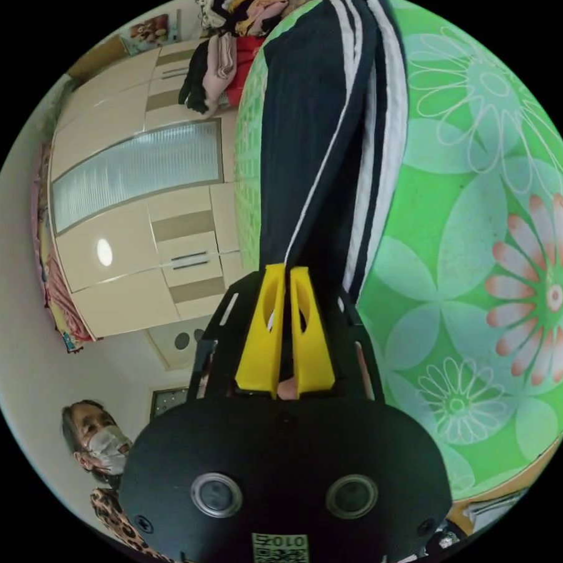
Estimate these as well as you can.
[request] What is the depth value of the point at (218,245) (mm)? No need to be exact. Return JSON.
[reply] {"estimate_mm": 1152}
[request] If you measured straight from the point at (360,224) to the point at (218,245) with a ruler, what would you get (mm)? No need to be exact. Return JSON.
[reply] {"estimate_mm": 1160}
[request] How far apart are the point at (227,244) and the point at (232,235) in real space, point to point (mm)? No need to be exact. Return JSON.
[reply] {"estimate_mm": 70}
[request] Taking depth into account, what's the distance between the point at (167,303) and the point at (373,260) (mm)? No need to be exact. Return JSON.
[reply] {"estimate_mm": 1406}
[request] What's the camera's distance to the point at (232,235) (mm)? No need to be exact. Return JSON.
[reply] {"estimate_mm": 1164}
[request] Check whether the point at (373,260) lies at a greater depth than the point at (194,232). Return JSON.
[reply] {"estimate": false}
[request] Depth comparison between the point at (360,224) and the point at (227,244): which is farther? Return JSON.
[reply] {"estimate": "point at (227,244)"}
